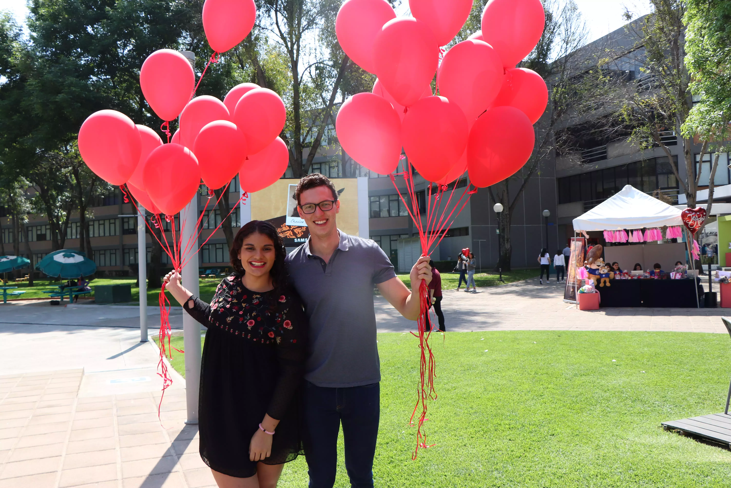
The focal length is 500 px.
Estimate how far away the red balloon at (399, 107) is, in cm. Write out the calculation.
Edge pixels: (374, 84), (404, 115)
Real size ~ 26.1 cm
Size in pixels = sqrt((404 - 374)**2 + (115 - 84)**2) = 43 px
Distance from the camera = focal length * real size / size in pixels = 500 * 26.1 / 43 = 303.5 cm
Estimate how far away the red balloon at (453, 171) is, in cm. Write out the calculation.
Edge pixels: (467, 150), (436, 182)
Real size ~ 26.6 cm
Size in pixels = sqrt((467 - 436)**2 + (182 - 150)**2) = 45 px
Distance from the camera = focal length * real size / size in pixels = 500 * 26.6 / 45 = 295.6 cm
